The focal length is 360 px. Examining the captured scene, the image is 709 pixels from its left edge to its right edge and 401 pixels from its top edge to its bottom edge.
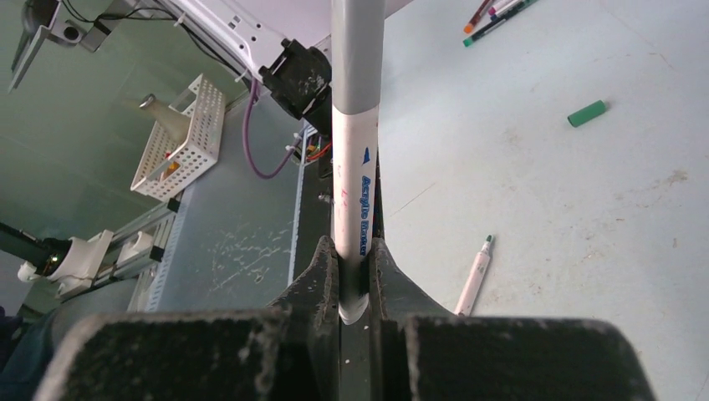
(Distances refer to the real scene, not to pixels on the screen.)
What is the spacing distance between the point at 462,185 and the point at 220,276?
1.343 feet

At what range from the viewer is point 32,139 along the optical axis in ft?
4.446

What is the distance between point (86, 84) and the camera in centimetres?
134.9

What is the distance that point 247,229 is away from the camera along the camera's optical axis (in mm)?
603

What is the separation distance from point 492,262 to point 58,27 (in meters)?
0.902

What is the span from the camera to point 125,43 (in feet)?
4.375

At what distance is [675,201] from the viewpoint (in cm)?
27.1

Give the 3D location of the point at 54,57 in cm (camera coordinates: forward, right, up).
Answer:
(126.7, -107.7, 51.2)

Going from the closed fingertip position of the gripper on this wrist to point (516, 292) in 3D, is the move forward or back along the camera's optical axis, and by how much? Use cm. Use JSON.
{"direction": "forward", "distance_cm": 15.9}

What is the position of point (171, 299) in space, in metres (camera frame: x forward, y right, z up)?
(0.636, -0.331, -0.175)

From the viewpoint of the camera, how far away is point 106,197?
156.7cm

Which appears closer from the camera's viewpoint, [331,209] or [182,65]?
[331,209]

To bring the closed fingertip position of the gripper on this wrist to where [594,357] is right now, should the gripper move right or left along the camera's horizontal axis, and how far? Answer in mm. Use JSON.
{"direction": "right", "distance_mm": 22}

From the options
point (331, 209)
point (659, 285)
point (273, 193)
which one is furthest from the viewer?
point (273, 193)

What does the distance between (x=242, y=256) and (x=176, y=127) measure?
42.3 cm

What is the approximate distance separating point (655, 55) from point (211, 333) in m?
0.446

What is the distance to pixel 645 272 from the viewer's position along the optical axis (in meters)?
0.261

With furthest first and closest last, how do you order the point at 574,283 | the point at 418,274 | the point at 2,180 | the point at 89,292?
the point at 2,180 → the point at 89,292 → the point at 418,274 → the point at 574,283

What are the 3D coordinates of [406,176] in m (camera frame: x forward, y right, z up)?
(0.451, 0.061, 0.030)

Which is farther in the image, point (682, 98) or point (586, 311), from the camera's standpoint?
point (682, 98)

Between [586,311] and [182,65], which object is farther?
[182,65]

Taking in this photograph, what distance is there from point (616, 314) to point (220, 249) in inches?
22.03

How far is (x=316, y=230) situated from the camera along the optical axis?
19.51 inches

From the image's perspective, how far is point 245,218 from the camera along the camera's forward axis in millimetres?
624

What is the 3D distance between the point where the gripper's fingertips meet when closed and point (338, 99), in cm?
7.3

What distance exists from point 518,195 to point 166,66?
1512 millimetres

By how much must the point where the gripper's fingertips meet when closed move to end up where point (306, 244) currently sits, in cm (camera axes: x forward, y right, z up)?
(34.4, -6.9, -4.1)
